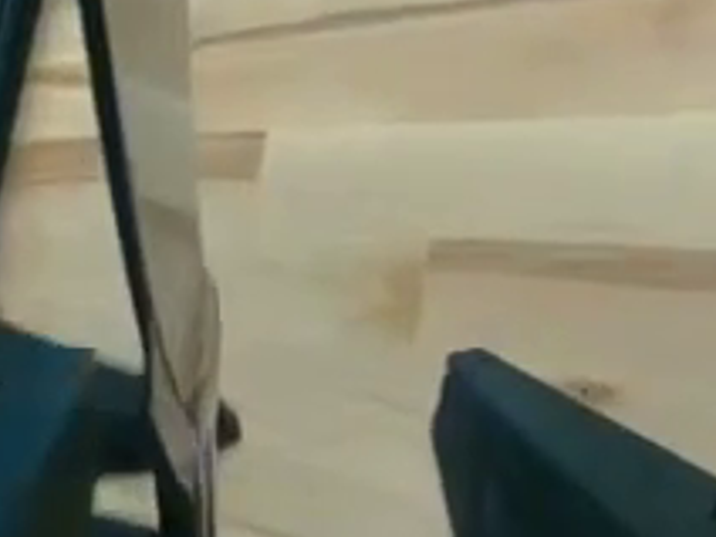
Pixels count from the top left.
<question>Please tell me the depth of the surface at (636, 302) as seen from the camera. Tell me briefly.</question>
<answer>About 36.3 cm.</answer>
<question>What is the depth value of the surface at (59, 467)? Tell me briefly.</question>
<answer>About 8.1 cm.</answer>
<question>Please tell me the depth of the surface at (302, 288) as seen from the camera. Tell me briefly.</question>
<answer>Depth: 44.9 cm.</answer>
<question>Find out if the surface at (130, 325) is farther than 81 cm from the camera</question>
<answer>no</answer>
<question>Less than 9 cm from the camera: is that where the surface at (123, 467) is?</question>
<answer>no</answer>
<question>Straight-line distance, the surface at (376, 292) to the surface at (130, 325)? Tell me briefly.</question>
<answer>Looks like 14.4 cm.</answer>
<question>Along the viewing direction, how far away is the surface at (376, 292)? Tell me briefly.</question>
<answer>Approximately 42.6 cm.</answer>
